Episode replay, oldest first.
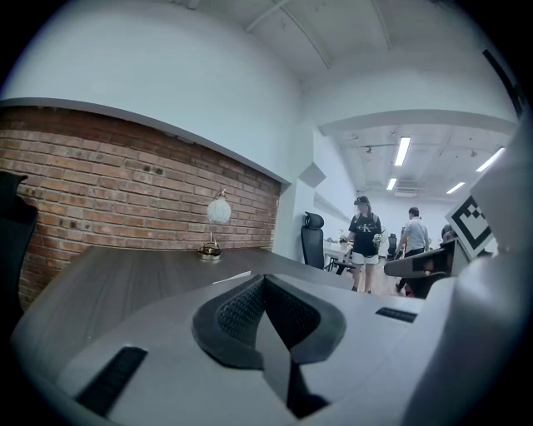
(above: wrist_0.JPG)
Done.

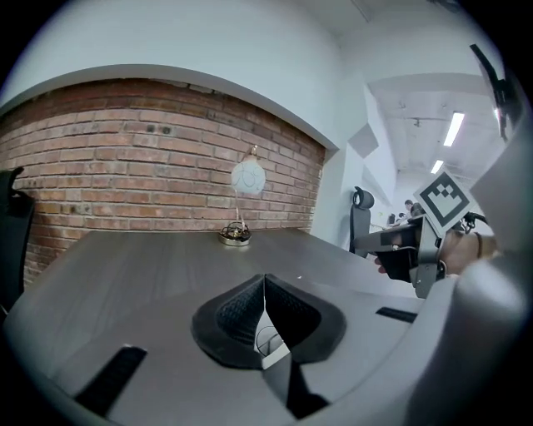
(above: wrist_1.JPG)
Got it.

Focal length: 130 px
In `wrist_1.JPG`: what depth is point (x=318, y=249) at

23.1 in

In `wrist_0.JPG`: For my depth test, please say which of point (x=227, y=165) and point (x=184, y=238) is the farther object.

Point (x=227, y=165)

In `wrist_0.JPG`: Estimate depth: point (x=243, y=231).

40.0 in

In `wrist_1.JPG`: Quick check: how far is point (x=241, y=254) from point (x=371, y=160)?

78.8 in

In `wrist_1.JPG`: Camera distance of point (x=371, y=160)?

52.1 in

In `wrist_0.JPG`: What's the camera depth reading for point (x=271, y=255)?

37.2 in

